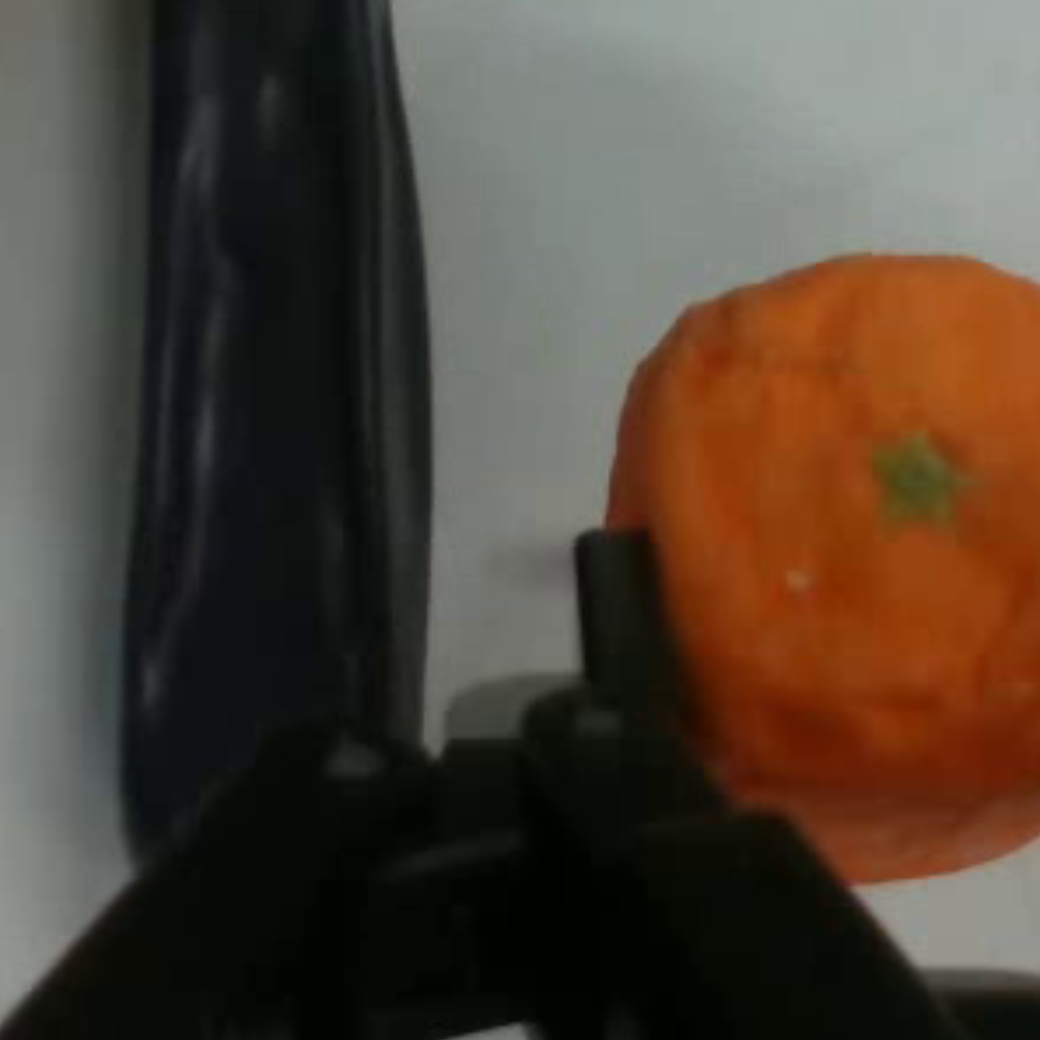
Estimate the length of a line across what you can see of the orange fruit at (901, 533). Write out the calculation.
Physical span ≈ 5.1 cm
Opposite edges: (791, 274), (1032, 837)
Span in the image = √((1032 − 791)² + (837 − 274)²) = 612 px
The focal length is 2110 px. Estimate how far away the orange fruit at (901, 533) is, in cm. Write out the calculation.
Depth = focal length × physical span / span in the image = 2110 × 5.1 / 612 = 17.6 cm
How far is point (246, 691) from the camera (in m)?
0.254
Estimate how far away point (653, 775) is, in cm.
12.7
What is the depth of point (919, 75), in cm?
30.7
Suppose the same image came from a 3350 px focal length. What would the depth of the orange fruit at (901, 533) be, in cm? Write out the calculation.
Depth = focal length × physical span / span in the image = 3350 × 5.1 / 612 = 27.9 cm
